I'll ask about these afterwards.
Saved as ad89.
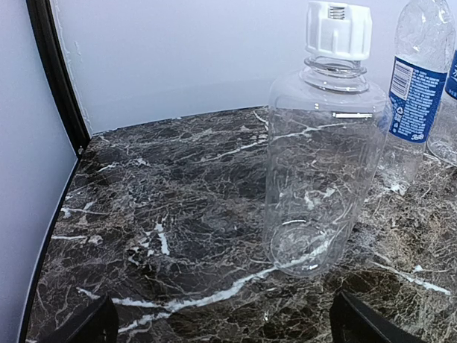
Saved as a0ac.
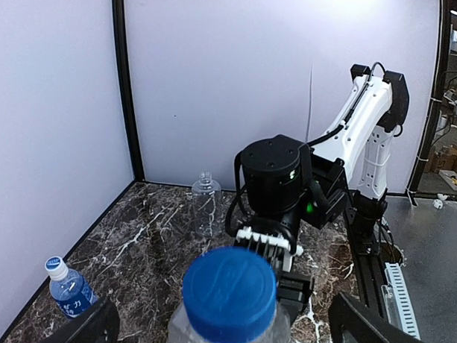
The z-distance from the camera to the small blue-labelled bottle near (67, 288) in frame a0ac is 29.5 cm.
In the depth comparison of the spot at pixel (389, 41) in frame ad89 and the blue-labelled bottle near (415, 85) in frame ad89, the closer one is the blue-labelled bottle near (415, 85) in frame ad89.
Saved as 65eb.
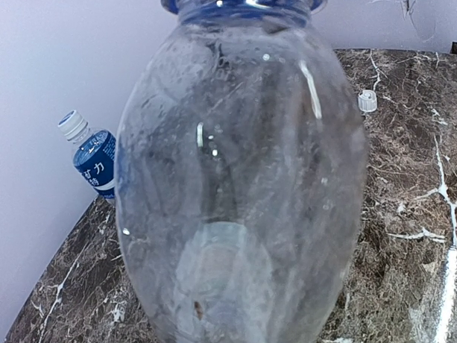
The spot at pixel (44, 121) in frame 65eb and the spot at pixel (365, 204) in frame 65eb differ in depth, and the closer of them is the spot at pixel (365, 204) in frame 65eb.
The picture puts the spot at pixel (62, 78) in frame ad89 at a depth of 34.7 cm.
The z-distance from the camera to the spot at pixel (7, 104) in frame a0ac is 38.0 cm.
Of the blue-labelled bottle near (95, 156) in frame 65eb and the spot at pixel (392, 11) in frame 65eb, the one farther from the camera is the spot at pixel (392, 11) in frame 65eb.
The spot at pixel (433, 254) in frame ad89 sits 18.3 cm from the camera.
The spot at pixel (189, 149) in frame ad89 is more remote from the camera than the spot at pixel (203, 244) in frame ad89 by 12.0 cm.
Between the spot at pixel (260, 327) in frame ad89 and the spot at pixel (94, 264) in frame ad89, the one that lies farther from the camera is the spot at pixel (94, 264) in frame ad89.
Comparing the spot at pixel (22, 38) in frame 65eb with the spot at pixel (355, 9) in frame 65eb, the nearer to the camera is the spot at pixel (22, 38) in frame 65eb.
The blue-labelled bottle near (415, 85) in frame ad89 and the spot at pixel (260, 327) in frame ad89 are 24.2 cm apart.
